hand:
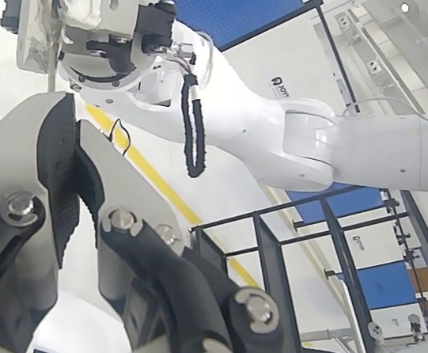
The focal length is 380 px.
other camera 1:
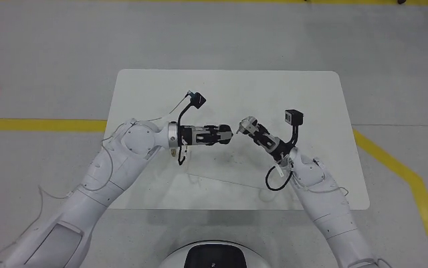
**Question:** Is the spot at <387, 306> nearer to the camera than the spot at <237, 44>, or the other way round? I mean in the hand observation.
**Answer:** spot at <237, 44>

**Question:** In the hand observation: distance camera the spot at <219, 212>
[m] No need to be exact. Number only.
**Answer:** 3.1

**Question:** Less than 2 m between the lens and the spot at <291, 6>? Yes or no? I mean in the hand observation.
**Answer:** no

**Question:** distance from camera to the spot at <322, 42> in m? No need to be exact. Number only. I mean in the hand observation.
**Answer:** 3.8

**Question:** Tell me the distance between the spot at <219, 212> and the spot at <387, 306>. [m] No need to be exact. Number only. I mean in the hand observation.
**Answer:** 3.9

